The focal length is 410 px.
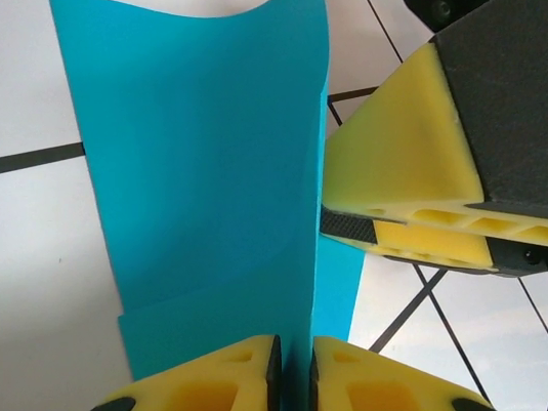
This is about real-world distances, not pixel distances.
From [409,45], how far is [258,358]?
26.4 cm

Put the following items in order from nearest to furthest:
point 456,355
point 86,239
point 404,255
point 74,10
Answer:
point 86,239, point 74,10, point 404,255, point 456,355

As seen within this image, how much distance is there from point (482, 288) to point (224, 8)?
193 millimetres

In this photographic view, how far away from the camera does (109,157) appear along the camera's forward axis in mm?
114

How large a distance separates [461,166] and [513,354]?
18.9 cm

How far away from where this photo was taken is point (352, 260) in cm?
15.3

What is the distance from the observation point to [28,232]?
95 millimetres

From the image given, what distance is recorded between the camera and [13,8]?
4.42 inches

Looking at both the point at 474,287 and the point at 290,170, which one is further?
the point at 474,287

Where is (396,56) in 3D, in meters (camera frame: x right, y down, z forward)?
(0.080, -0.096, 0.260)

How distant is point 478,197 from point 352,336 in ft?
0.289

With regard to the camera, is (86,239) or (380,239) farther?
(380,239)

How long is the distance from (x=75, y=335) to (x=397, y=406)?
7.1cm

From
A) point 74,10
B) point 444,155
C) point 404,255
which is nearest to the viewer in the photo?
point 444,155

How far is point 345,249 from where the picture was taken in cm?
15.1

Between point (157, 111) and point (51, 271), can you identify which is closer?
point (51, 271)

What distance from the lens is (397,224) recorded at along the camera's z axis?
0.138m

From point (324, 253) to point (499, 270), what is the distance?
60 mm

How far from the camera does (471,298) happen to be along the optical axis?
20.6 centimetres

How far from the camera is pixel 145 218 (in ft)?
0.374

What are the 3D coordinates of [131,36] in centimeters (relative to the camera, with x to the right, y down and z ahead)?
(-4.5, -5.4, 13.0)

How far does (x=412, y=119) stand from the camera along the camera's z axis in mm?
81

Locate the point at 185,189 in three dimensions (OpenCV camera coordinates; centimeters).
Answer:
(-2.7, -0.5, 12.4)
